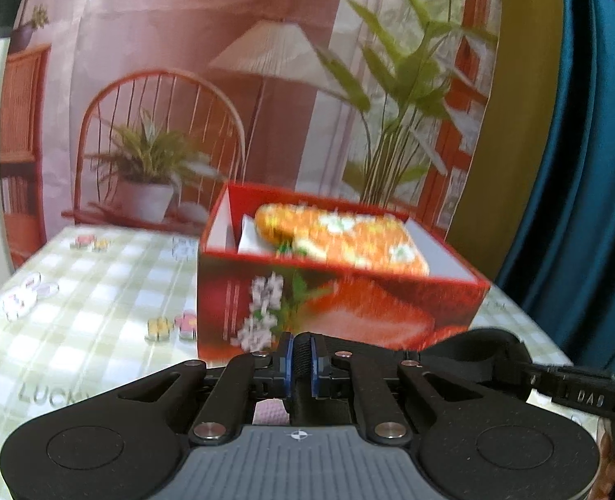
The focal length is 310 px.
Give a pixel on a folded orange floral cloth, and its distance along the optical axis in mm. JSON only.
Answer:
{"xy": [347, 240], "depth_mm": 354}

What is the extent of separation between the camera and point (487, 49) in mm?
503

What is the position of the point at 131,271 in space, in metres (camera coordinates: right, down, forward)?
(-0.254, 0.028, 0.393)

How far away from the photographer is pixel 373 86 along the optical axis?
21.53 inches

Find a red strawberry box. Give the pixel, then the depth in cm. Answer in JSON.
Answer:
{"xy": [326, 305], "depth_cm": 27.2}

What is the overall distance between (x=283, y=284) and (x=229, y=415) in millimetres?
195

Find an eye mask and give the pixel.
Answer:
(482, 351)

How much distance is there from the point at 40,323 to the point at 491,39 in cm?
96.3

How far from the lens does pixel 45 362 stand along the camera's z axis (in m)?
0.211

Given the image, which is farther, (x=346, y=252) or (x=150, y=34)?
(x=150, y=34)

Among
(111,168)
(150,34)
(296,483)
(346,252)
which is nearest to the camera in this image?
(296,483)

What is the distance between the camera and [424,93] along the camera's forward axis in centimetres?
55.5

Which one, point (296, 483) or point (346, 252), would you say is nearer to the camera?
point (296, 483)

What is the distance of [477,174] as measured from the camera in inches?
25.41

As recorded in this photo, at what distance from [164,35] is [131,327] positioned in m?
0.552

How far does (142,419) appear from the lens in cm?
5.7

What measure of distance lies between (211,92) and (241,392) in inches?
23.45

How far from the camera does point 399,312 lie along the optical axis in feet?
0.944

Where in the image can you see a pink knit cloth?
[268,412]

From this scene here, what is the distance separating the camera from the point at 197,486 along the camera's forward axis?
0.133 ft

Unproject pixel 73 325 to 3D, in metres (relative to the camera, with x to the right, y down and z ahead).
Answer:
(-0.265, 0.082, 0.267)

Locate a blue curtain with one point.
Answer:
(584,174)
